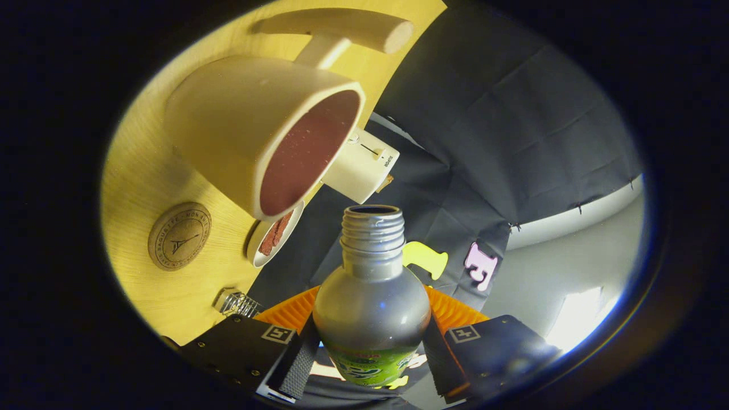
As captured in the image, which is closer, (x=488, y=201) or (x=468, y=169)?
(x=468, y=169)

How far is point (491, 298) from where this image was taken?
2087 millimetres

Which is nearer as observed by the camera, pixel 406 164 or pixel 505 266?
pixel 406 164

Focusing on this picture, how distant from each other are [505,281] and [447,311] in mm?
3176

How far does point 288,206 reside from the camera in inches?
3.62

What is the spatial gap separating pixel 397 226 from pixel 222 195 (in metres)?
0.183

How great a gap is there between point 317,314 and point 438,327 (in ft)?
0.213

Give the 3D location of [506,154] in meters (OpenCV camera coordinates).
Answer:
(0.778, -0.380, 0.800)

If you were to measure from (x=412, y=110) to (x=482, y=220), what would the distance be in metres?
0.890

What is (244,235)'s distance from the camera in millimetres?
257

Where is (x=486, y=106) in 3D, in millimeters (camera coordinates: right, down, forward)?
(571, -594, 627)

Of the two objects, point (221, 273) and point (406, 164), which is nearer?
point (221, 273)

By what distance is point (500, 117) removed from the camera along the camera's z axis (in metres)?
0.642

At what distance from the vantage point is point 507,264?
2.394 m

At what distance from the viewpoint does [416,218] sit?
2.847ft

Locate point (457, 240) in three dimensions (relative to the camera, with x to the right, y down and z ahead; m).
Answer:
(0.487, 0.180, 0.950)

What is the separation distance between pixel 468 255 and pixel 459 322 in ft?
3.497

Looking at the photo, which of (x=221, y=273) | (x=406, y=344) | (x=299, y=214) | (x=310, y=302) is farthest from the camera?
(x=299, y=214)

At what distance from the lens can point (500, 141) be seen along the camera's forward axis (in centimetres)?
75.7

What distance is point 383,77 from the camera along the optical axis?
13.05 inches

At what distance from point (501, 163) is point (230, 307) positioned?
1337mm

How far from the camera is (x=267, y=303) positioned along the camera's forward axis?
0.534m

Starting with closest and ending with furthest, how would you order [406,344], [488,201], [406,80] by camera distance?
[406,344] < [406,80] < [488,201]
